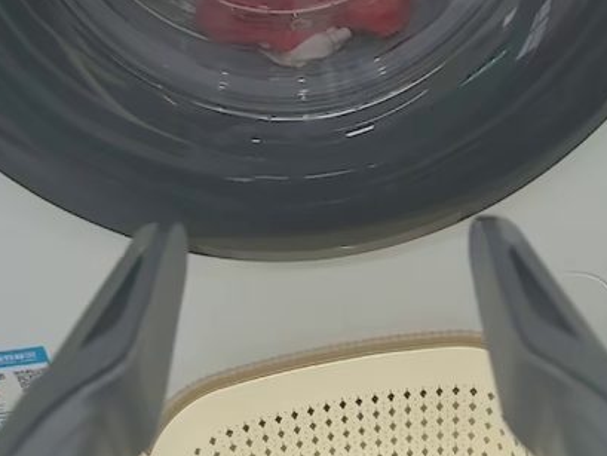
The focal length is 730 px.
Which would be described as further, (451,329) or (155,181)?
(451,329)

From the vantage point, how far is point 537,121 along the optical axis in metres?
0.413

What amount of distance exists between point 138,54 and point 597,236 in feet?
1.123

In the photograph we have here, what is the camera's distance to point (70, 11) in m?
0.398

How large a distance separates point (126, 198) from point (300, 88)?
123 mm

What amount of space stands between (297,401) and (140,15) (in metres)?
0.273

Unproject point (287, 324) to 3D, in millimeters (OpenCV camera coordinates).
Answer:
(-12, 69, 546)

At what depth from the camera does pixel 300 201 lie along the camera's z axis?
0.434 meters

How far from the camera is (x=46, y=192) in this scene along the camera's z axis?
0.419m

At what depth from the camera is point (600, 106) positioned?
0.408 meters

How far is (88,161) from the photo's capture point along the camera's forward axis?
1.345ft

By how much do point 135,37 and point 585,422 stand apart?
15.40 inches

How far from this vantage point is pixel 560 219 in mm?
512

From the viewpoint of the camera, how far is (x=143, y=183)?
1.376 feet

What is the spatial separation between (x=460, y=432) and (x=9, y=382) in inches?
12.81

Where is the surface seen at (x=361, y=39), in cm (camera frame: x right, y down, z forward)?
(3.8, -12.5, 47.7)

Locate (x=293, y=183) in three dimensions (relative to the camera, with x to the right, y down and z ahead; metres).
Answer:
(-0.007, -0.026, 0.430)

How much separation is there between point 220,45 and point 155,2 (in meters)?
0.052

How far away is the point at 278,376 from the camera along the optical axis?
1.633 feet
